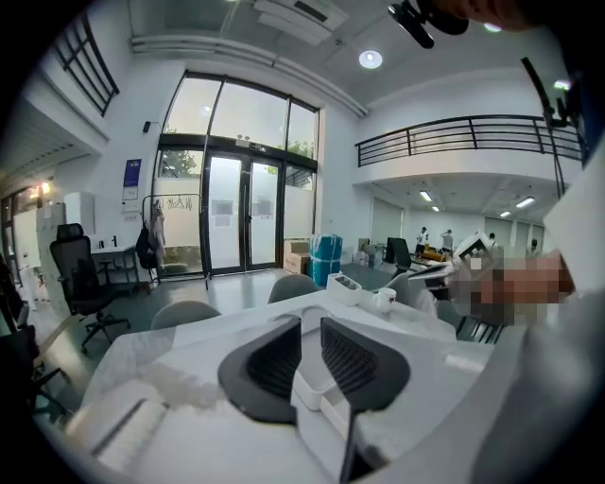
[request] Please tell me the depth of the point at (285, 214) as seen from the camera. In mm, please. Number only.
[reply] 3078
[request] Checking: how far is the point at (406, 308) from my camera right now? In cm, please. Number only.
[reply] 56.3
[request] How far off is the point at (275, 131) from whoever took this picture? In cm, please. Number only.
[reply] 256.3
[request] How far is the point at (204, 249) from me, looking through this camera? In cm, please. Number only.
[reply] 227.3
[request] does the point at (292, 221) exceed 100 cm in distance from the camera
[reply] yes
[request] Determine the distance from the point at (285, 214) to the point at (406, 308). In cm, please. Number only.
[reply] 286.4
